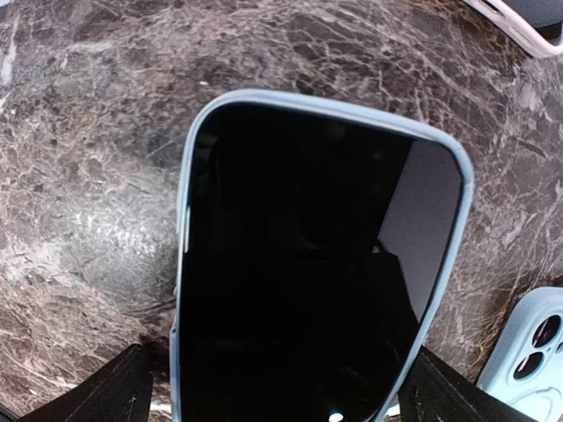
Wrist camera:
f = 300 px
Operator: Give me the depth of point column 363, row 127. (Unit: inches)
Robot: ~2.9 inches
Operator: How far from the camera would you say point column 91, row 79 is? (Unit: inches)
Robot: ~3.0 inches
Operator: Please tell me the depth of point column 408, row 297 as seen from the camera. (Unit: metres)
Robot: ~0.080 metres
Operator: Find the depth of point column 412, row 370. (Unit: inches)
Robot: ~3.4 inches
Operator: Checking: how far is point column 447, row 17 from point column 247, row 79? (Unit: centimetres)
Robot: ~6.9 centimetres
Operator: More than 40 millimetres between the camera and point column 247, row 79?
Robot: yes
